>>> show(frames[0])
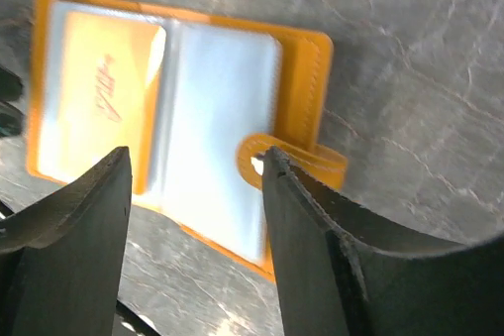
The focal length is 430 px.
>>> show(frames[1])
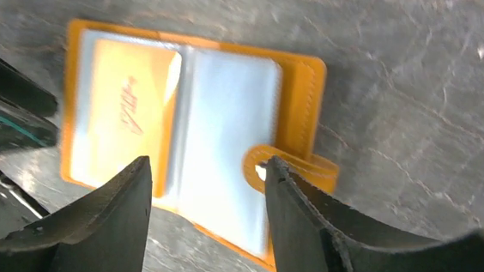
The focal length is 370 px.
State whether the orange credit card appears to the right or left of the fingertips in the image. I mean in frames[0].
left
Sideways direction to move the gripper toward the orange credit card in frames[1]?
left
